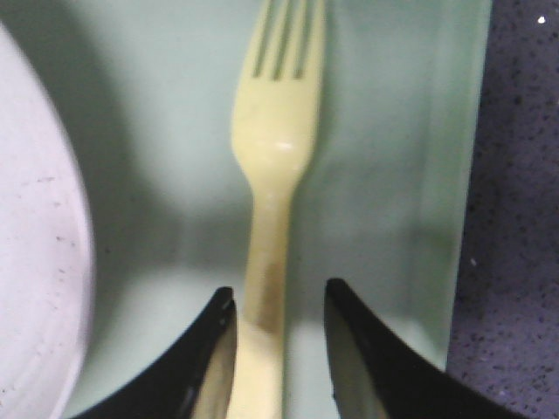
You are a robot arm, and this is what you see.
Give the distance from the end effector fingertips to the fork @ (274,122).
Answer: That's about 54 millimeters.
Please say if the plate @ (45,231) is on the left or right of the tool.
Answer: The answer is left.
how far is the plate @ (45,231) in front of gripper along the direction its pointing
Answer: Roughly 17 millimeters.
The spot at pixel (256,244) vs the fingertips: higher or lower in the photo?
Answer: The spot at pixel (256,244) is higher in the photo.
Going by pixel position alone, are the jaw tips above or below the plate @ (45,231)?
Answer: The jaw tips appear below the plate @ (45,231) in the image.
